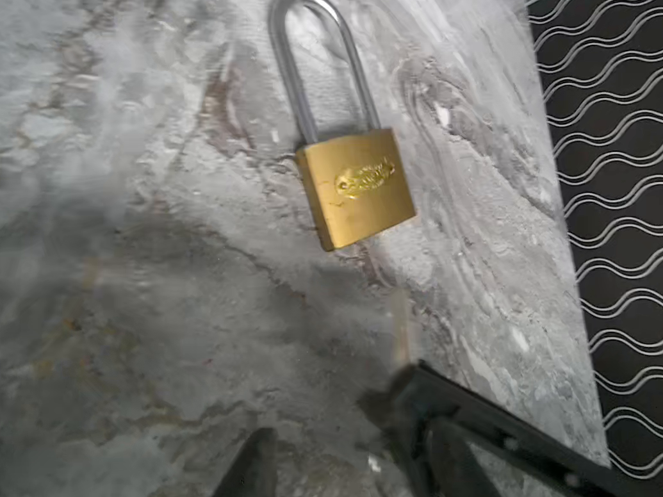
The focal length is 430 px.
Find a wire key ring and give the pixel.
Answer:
(389, 496)

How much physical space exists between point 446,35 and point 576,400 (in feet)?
1.132

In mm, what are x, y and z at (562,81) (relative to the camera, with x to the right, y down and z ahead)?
(337, -229, 585)

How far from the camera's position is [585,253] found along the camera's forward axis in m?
0.543

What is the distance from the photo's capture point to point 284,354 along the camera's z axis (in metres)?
0.172

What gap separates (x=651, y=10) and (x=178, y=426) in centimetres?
68.8

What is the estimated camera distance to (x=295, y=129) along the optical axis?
195 mm

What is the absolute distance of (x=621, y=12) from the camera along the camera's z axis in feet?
1.764

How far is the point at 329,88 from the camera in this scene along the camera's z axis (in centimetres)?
21.6

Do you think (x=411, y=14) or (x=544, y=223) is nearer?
(x=411, y=14)

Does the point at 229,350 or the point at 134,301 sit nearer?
the point at 134,301

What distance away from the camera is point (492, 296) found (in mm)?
322

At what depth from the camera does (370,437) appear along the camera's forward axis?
0.657ft

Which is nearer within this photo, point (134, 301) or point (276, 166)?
point (134, 301)

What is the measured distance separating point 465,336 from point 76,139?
0.237 m

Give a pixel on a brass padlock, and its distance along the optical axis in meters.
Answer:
(357,190), 0.197 meters

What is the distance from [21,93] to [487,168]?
1.066 ft

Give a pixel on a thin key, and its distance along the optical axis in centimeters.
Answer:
(400, 326), 22.9 centimeters

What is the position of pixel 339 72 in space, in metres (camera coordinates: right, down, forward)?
(0.005, -0.090, 0.226)

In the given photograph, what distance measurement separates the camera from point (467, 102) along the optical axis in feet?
1.149
